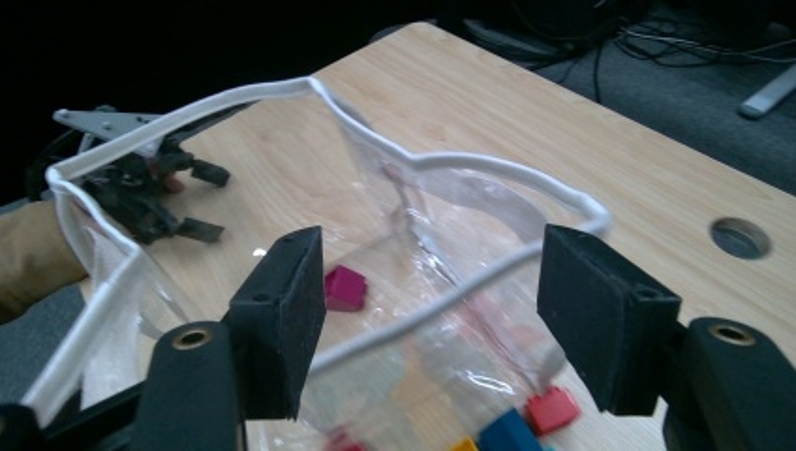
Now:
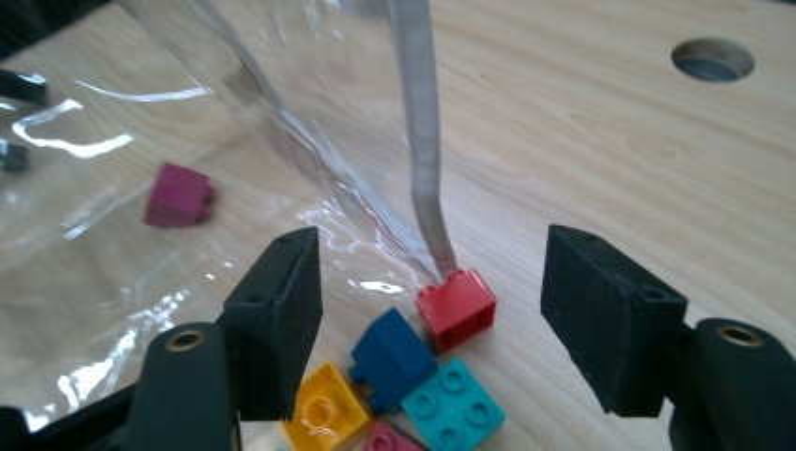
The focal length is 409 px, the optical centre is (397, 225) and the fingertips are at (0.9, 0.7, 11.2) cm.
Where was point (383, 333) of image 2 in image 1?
[508, 425]
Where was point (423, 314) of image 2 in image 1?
[532, 415]
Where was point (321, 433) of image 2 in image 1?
out of view
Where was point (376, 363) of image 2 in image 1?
[500, 443]
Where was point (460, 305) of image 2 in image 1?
[556, 412]
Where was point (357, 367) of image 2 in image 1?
[483, 442]
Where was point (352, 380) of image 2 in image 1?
[476, 450]
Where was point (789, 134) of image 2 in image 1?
[790, 311]
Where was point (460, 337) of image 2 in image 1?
[550, 430]
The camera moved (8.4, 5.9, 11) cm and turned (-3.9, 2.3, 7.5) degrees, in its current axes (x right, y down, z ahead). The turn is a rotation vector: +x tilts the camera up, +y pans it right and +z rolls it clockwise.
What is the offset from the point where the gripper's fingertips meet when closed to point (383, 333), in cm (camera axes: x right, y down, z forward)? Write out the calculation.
Match in image 1: (508, 425)
Lens distortion: small
With the camera's turn undone = (508, 425) rotated by (3.9, -2.3, -7.5) degrees = (510, 375)
Disparity in x = 510 - 383 = 127 px
Pixels from centre = 510 - 397 = 113 px
Depth = (focal length × move right - pixels from centre × move ahead) / disparity = (409 × 8.4 - 113 × 11) / 127 = (3435.6 - 1243) / 127 = 2192.6 / 127 = 17.3 cm
Right of the camera = (x - centre x) × depth / focal length = (383 - 397) × 17.3 / 409 = -0.6 cm
Down from the camera = (y - centre y) × depth / focal length = (333 - 225) × 17.3 / 409 = 4.6 cm
From the fingertips = (right, down, depth) - fingertips = (-0.6, 4.6, 17.3) - (0.9, 0.7, 11.2) = (-1.5, 3.9, 6.1) cm
If I closed now, would that point be between the fingertips? no
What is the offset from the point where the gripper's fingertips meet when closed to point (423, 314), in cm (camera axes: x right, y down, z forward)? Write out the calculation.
Match in image 1: (532, 415)
Lens distortion: small
With the camera's turn undone = (532, 415) rotated by (3.9, -2.3, -7.5) degrees = (532, 363)
Disparity in x = 532 - 423 = 109 px
Pixels from centre = 532 - 397 = 135 px
Depth = (focal length × move right - pixels from centre × move ahead) / disparity = (409 × 8.4 - 135 × 11) / 109 = (3435.6 - 1485) / 109 = 1950.6 / 109 = 17.9 cm
Right of the camera = (x - centre x) × depth / focal length = (423 - 397) × 17.9 / 409 = 1.1 cm
Down from the camera = (y - centre y) × depth / focal length = (314 - 225) × 17.9 / 409 = 3.9 cm
From the fingertips = (right, down, depth) - fingertips = (1.1, 3.9, 17.9) - (0.9, 0.7, 11.2) = (0.2, 3.2, 6.7) cm
If I closed now, would that point be between the fingertips? no
